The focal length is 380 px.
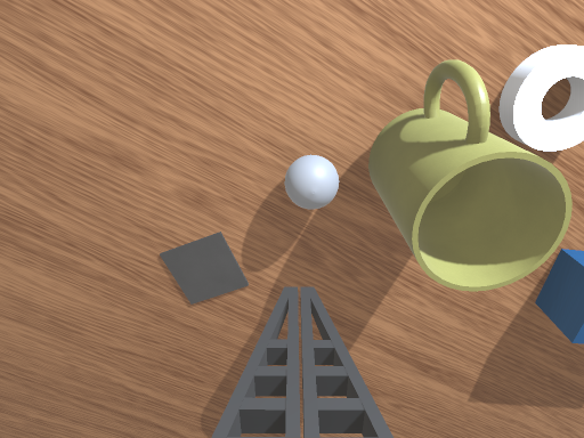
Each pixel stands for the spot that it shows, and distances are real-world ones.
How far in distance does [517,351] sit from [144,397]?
39.2 cm

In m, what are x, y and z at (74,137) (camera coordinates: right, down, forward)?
(-0.162, -0.061, 0.280)

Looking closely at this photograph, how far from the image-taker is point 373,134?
0.926 ft

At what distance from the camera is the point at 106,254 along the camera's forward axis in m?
0.326

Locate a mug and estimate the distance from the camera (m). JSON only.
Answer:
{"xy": [479, 203], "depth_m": 0.263}

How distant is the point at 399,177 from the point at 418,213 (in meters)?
0.039

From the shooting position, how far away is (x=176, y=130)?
279 millimetres

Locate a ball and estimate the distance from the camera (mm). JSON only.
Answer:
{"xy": [311, 181], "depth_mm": 258}

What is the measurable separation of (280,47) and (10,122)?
0.666 ft

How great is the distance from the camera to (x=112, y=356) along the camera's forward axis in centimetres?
37.8

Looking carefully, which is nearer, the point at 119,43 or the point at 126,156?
the point at 119,43

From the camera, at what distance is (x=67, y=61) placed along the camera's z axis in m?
0.257

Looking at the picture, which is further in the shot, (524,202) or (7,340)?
(7,340)

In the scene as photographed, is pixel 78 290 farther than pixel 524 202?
Yes

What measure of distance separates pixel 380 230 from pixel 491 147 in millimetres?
147

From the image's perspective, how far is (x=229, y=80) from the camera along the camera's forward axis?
264 millimetres

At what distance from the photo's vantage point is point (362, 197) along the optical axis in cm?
30.5

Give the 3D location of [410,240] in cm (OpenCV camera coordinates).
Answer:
(6.2, 1.1, 19.8)

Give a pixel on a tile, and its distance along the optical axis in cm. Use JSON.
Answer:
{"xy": [204, 268], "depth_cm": 33.0}

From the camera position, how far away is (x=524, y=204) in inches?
8.71
